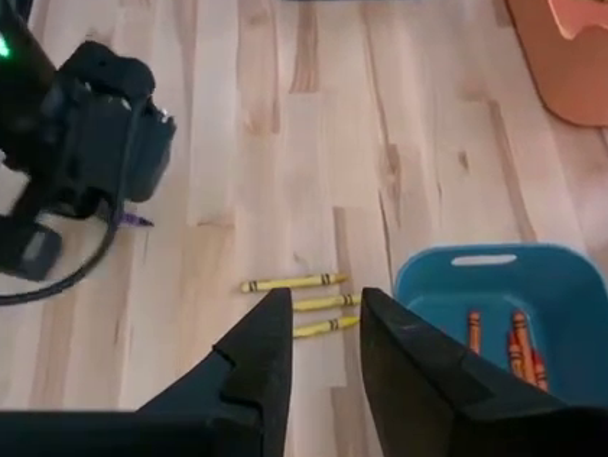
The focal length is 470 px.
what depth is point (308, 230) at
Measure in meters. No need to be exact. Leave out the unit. 0.42
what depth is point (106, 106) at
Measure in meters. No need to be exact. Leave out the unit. 0.29
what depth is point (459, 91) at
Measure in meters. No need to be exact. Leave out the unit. 0.48
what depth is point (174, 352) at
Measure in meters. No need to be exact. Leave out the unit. 0.37
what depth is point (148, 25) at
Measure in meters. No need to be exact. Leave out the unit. 0.51
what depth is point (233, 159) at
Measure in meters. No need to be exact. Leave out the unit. 0.44
